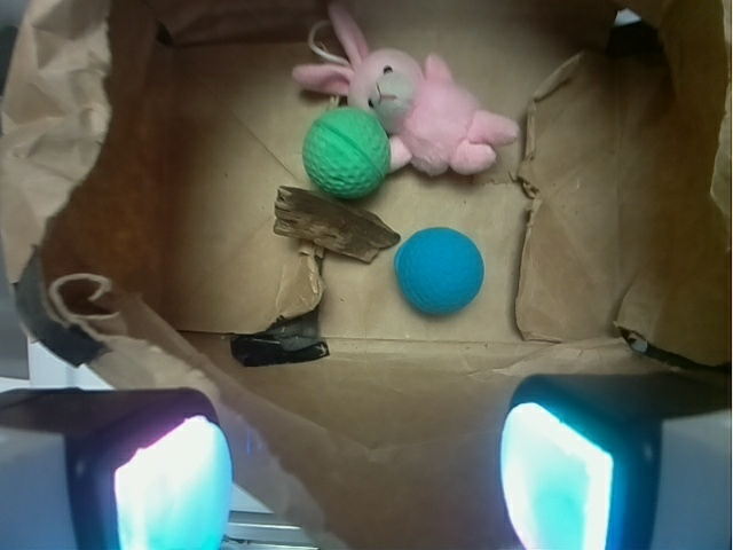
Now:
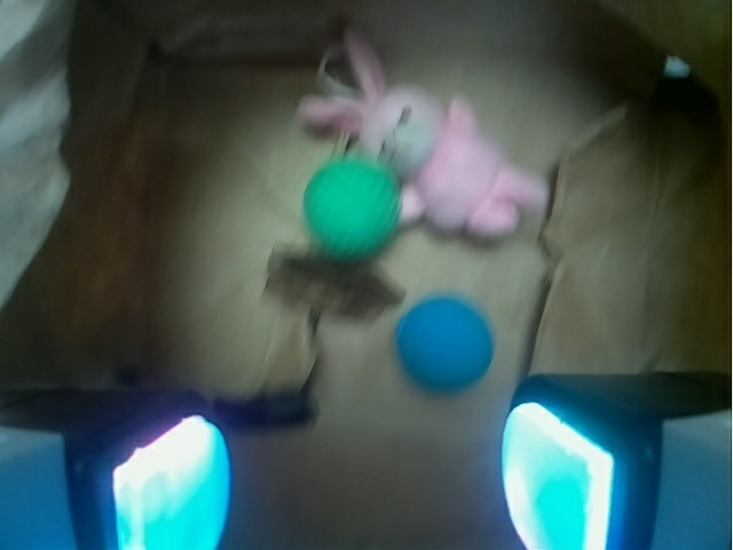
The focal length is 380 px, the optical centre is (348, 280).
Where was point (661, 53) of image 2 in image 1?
[611, 7]
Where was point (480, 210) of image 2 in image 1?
[460, 150]
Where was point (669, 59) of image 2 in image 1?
[619, 11]
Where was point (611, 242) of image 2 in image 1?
[581, 178]
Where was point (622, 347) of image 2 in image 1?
[601, 273]
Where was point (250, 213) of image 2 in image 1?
[254, 174]
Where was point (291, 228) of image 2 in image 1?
[292, 180]
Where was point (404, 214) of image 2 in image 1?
[393, 160]
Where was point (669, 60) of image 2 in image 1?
[619, 12]
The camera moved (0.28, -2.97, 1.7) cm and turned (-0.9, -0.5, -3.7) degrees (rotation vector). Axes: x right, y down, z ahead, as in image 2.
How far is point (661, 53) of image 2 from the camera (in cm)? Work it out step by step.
Match in image 1: (611, 7)
Lens distortion: too large to triangulate
Depth ≈ 14.4 cm
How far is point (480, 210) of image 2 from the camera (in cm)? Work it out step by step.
Match in image 1: (460, 150)
Lens distortion: small
Corrected for the turn = (460, 150) rotated by (0.9, 0.5, 3.7) degrees = (473, 151)
Disparity in y = 151 − 210 = -59 px
Pixels from centre = 151 − 280 = -129 px
Depth = (focal length × move down − pixels from centre × move ahead) ÷ disparity = (380 × (-2.97) − (-129) × 1.7) ÷ (-59) = (-1128.6 − (-219.3)) ÷ (-59) = -909.3 ÷ (-59) = 15.4 cm
